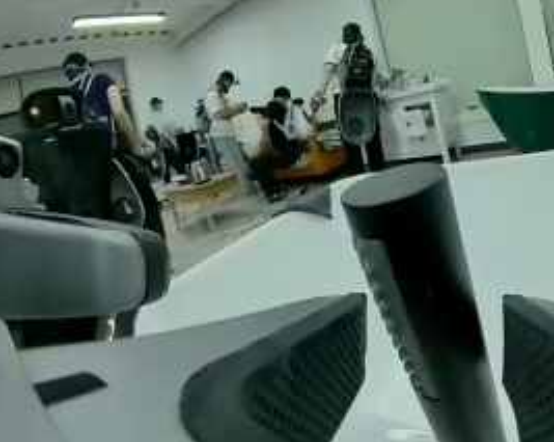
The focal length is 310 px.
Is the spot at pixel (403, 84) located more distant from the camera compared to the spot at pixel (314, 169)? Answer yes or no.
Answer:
no
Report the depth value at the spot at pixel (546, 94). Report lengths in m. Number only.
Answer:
1.51
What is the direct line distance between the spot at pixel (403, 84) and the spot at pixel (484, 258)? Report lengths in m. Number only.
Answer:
2.81
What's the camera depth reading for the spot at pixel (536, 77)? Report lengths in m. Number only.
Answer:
1.95
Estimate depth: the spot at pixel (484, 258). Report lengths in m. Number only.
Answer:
0.65
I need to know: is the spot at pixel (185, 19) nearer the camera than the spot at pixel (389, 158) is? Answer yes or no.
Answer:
no
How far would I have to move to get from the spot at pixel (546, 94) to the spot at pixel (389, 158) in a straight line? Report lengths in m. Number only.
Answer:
1.72
